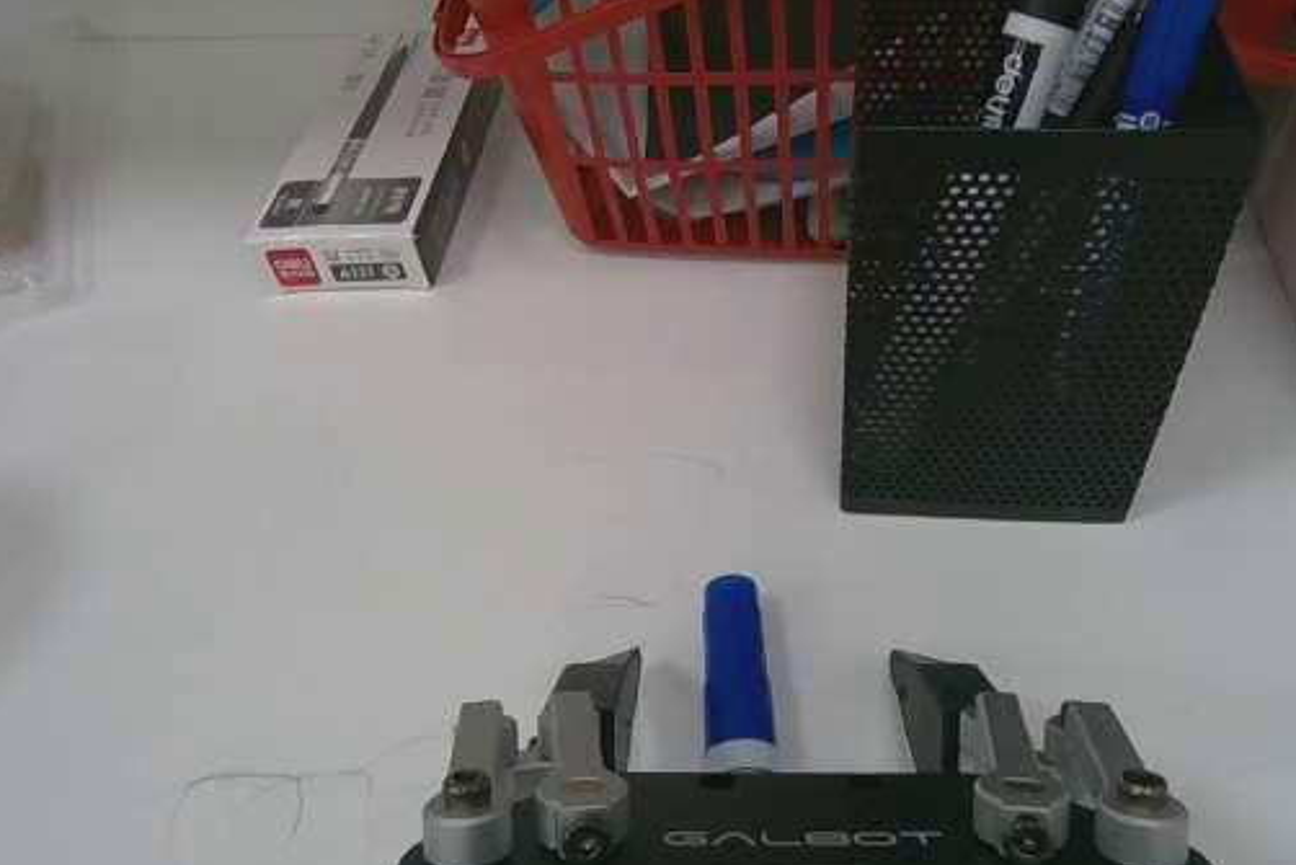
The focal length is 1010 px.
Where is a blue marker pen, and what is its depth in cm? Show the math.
Position in the image: (731, 659)
Edges: (703, 675), (767, 669)
Apparent size = √((767 - 703)² + (675 - 669)²) = 64 px
Actual size ≈ 1.4 cm
Depth = focal length × actual size / apparent size = 1010 × 1.4 / 64 = 22.1 cm
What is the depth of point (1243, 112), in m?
0.182
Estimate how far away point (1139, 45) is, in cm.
20.5
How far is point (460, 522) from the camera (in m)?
0.269
